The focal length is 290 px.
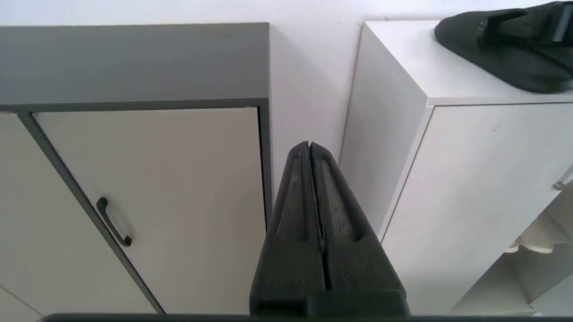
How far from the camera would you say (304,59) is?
1.663ft

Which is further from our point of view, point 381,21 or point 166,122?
point 381,21

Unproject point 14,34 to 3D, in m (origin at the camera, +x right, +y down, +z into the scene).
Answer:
(-0.406, -0.197, 0.431)

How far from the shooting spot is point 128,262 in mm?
449

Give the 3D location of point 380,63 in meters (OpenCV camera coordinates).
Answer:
(0.127, -0.137, 0.391)

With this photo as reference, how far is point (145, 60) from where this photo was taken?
1.177 ft

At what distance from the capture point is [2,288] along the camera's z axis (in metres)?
0.485

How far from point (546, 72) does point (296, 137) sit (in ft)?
1.326

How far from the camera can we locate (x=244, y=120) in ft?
0.958

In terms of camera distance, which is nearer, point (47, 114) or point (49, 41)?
point (47, 114)

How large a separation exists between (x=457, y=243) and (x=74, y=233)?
0.564 meters

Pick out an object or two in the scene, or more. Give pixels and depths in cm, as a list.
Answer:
- white cabinet (466,179): 35.5 cm
- black slippers (515,46): 34.0 cm
- dark handle (111,224): 37.4 cm

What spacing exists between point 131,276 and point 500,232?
0.592 metres

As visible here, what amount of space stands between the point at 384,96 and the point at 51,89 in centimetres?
38.8

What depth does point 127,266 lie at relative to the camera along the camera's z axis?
0.457m

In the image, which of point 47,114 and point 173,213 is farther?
point 173,213

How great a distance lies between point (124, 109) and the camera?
0.936 feet

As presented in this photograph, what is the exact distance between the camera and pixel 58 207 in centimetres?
36.4
